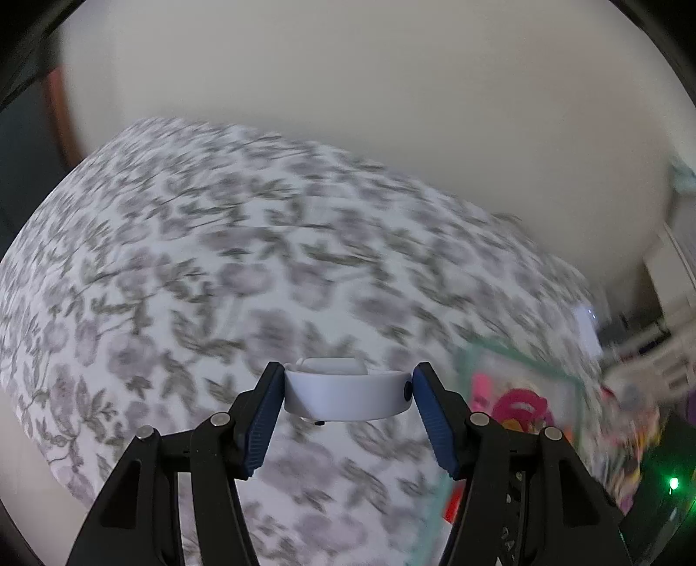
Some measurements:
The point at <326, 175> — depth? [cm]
Looks like 40.5 centimetres.

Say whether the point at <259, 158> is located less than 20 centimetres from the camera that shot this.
No.

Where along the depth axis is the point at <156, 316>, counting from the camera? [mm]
The camera is 242 millimetres from the point at <156, 316>.

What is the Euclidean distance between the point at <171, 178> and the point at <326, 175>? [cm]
~27.2 centimetres

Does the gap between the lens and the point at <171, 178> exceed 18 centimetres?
Yes.

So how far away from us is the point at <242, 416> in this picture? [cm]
Maybe 7.3 centimetres.

